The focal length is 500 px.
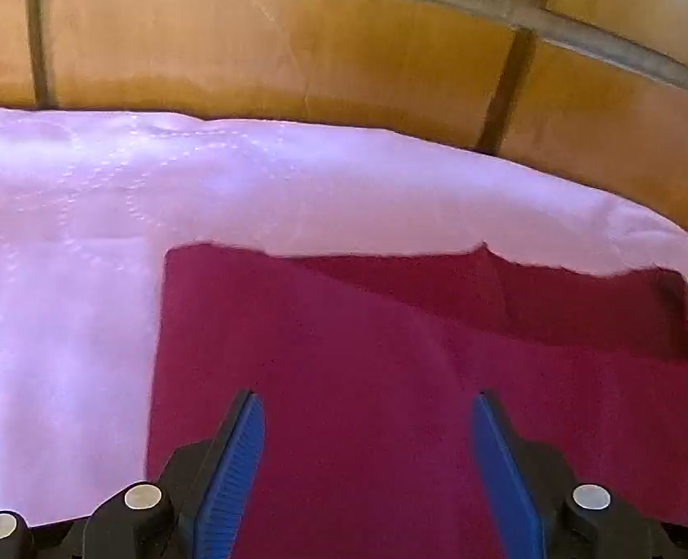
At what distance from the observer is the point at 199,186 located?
305 mm

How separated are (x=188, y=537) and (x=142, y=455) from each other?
0.400 ft

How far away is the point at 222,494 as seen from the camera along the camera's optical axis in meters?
0.084

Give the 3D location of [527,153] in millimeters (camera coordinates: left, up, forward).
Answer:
(-156, 108, 400)

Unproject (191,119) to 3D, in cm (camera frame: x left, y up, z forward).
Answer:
(11.7, 12.1, 35.5)

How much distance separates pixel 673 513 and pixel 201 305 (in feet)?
0.729

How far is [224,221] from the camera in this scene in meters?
0.284

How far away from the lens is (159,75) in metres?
0.366

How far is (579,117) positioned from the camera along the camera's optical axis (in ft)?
1.222

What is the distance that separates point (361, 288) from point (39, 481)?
0.170 m

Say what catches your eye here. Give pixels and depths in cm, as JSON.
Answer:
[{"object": "dark red garment", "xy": [450, 426], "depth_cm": 18.4}, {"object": "glossy wooden headboard wall", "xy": [287, 19], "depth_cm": 33.4}]

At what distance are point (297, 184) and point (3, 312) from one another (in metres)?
0.197

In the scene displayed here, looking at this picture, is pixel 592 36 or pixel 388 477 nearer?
pixel 388 477

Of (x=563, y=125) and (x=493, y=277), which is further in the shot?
(x=563, y=125)

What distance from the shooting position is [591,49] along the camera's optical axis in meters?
0.330

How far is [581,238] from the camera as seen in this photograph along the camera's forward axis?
1.139 feet

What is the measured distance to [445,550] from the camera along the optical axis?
0.155m

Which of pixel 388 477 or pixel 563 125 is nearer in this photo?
pixel 388 477
